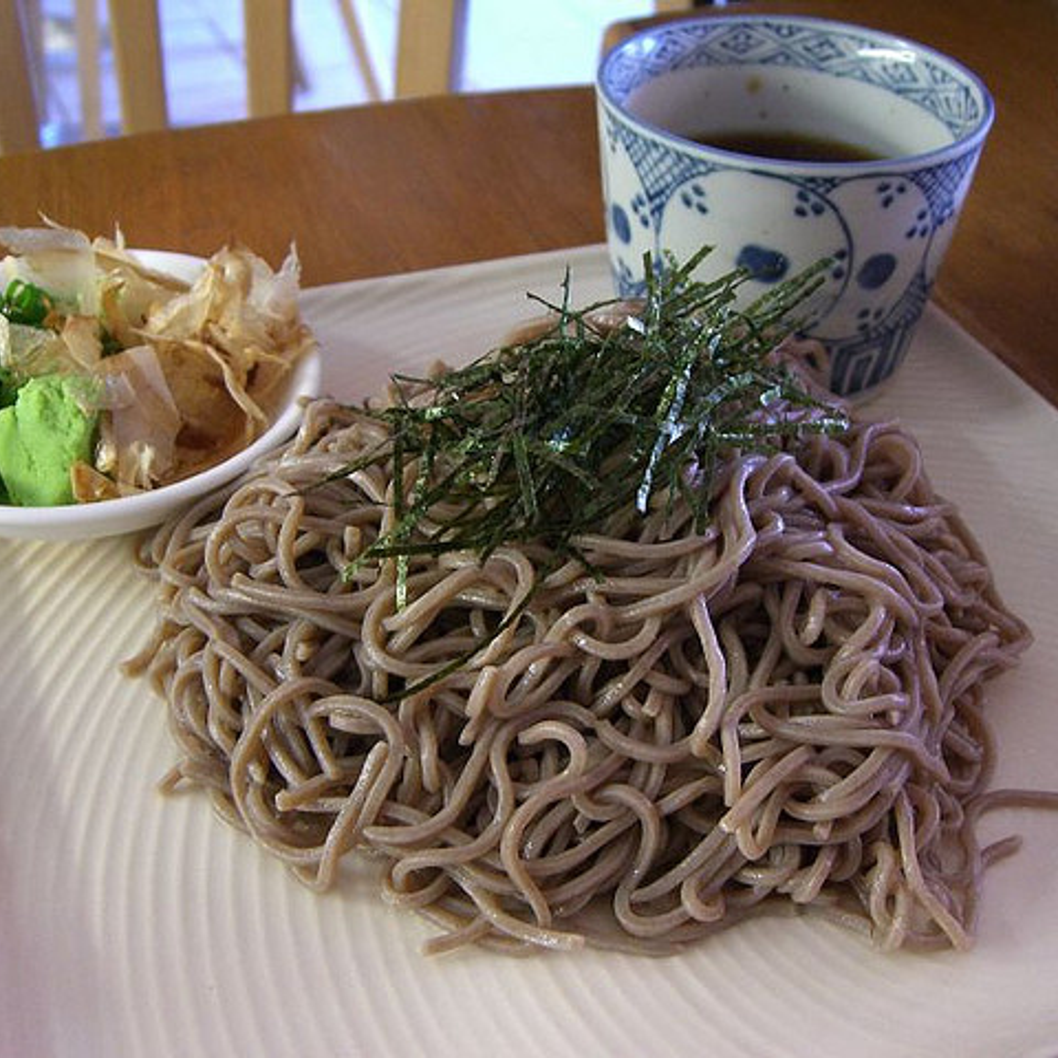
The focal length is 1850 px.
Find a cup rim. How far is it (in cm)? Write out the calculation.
Position in the image: (792, 164)
Edges: (594, 80), (990, 115)
Size in the image = sqrt((990 - 594)**2 + (115 - 80)**2) = 398 px
True size ~ 8.4 cm
Depth = focal length * true size / size in the image = 1850 * 8.4 / 398 = 39.0 cm
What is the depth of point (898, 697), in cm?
33.4
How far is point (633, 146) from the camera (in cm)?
39.8
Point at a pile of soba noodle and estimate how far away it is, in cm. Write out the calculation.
Position in the image: (600, 699)
Edges: (137, 666), (984, 726)
Size in the image = sqrt((984 - 137)**2 + (726 - 666)**2) = 849 px
True size ~ 15.6 cm
Depth = focal length * true size / size in the image = 1850 * 15.6 / 849 = 34.0 cm
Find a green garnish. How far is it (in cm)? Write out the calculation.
Position in the image: (596, 419)
Edges: (349, 569), (821, 283)
Size in the image = sqrt((821 - 349)**2 + (569 - 283)**2) = 552 px
True size ~ 10.4 cm
Depth = focal length * true size / size in the image = 1850 * 10.4 / 552 = 34.9 cm
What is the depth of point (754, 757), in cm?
33.2
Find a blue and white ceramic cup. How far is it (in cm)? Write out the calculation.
Position in the image: (805, 201)
Edges: (598, 87), (951, 232)
Size in the image = sqrt((951 - 598)**2 + (232 - 87)**2) = 382 px
True size ~ 8.4 cm
Depth = focal length * true size / size in the image = 1850 * 8.4 / 382 = 40.7 cm
